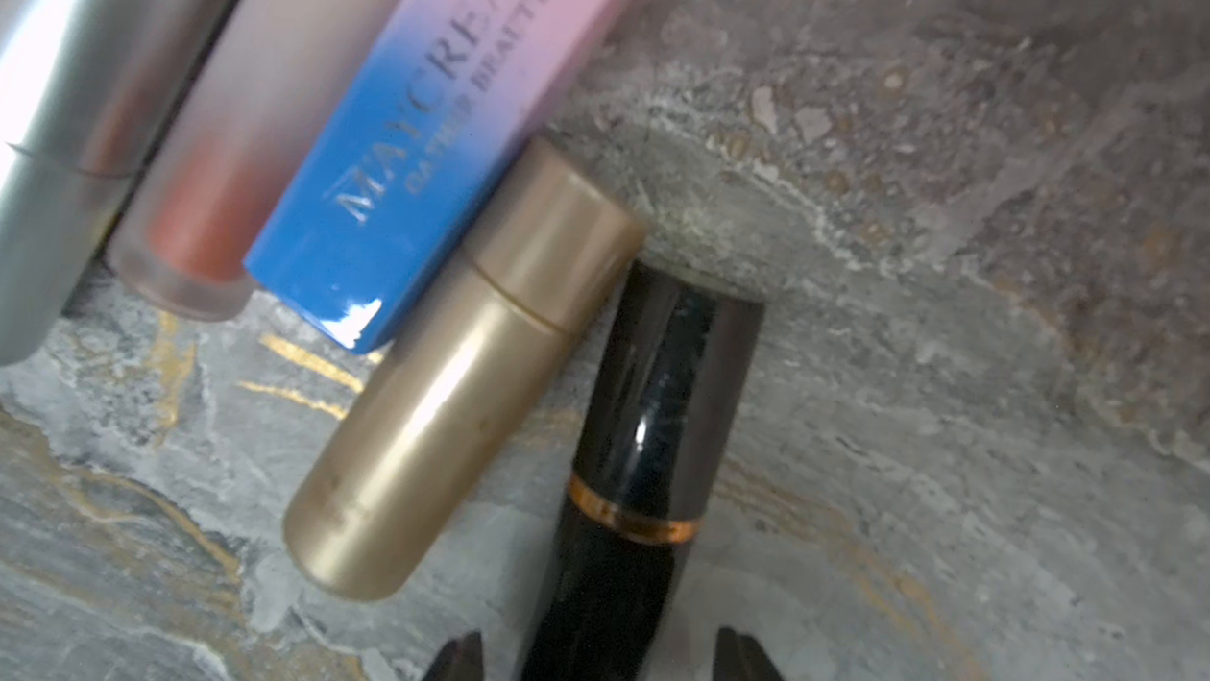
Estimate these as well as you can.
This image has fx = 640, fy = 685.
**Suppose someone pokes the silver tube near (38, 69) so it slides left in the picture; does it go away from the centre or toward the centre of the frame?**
away from the centre

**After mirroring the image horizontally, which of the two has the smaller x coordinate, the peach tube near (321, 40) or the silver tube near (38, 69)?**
the peach tube

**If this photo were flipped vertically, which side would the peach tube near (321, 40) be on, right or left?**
left

